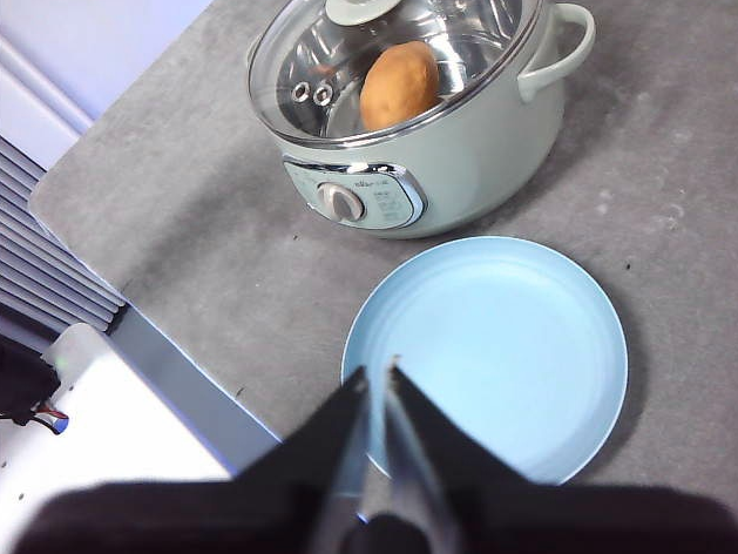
Which would the camera see as farther away: the surface at (462, 478) or the surface at (248, 377)?
A) the surface at (248, 377)
B) the surface at (462, 478)
A
How far does the camera sit from the bare plate at (555, 291)?
A) 0.24 metres
B) 0.39 metres
C) 1.05 metres
D) 0.64 metres
B
From where this photo was taken, how far away is the surface at (2, 101)?
A) 0.80 metres
B) 0.51 metres
C) 1.24 metres
D) 0.33 metres
C
is the surface at (61, 109) further away than 3 metres from cam
A) No
B) Yes
A
Length of the straight line joining the bare plate at (555, 291) and the surface at (324, 345)?
A) 0.39 metres
B) 0.19 metres
B
Please tell me the depth of the surface at (465, 241) as seen from the camera.
A) 0.80 metres
B) 2.89 metres
C) 1.52 metres
D) 0.42 metres
D
If I'm looking through this camera, how far away is the surface at (324, 345)?
A) 0.65 metres
B) 0.22 metres
C) 0.45 metres
D) 0.32 metres
C
Tell me the distance from the viewpoint to the surface at (67, 481).
A) 0.23 metres
B) 0.49 metres
B
